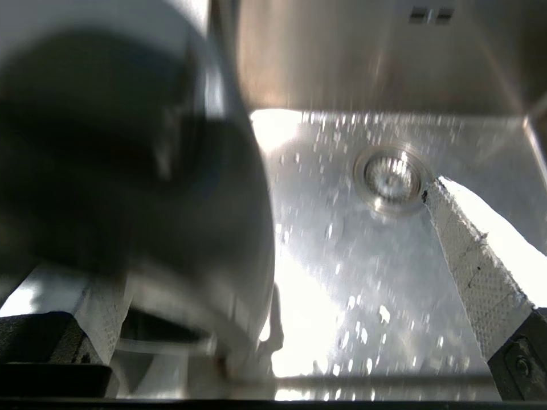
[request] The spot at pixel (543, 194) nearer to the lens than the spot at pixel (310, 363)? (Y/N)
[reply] N
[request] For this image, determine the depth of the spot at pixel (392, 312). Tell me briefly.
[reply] Depth: 46.8cm.
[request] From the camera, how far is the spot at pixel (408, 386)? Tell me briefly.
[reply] Approximately 43.5cm.
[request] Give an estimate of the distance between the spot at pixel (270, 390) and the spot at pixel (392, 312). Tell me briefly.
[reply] 17.8cm or so.
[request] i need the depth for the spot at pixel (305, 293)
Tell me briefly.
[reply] Maybe 47.2cm.
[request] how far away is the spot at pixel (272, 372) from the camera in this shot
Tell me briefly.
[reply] It's roughly 43.3cm from the lens.
